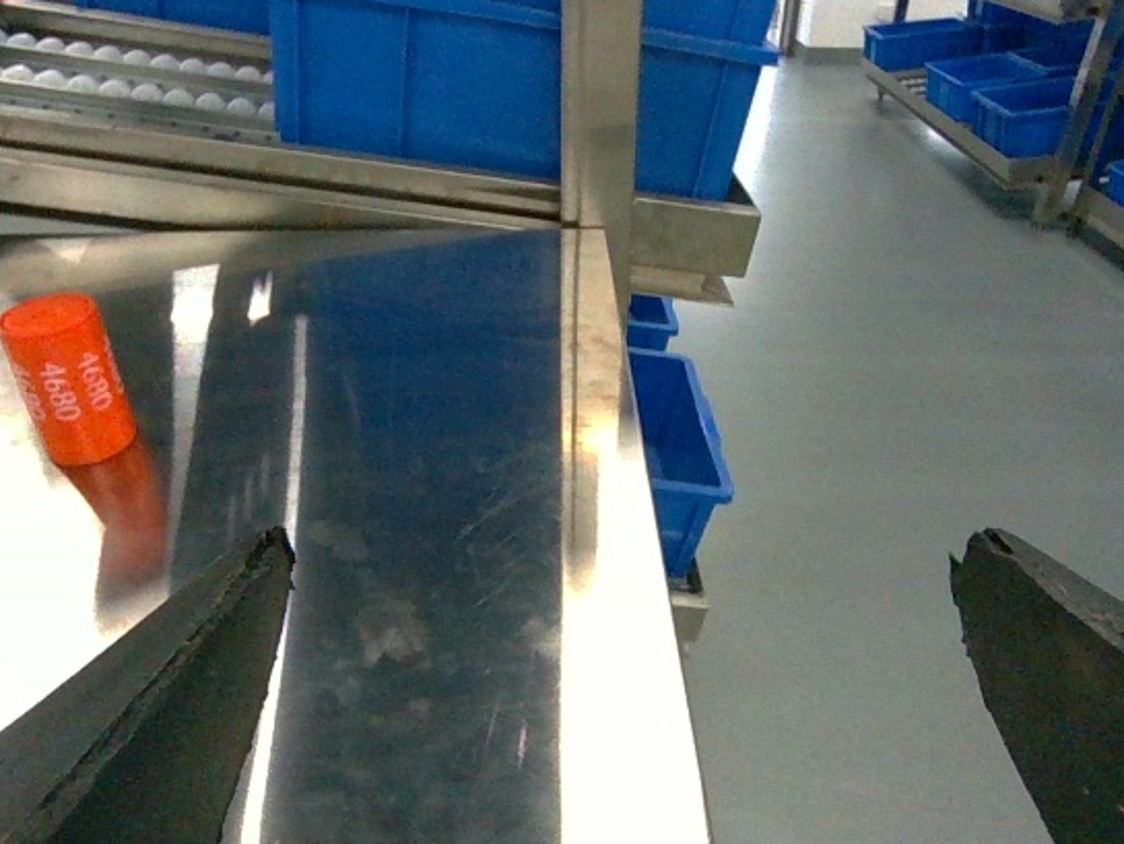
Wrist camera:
How long is it, the capacitor? Answer in centimeters. Just the number.

9.6

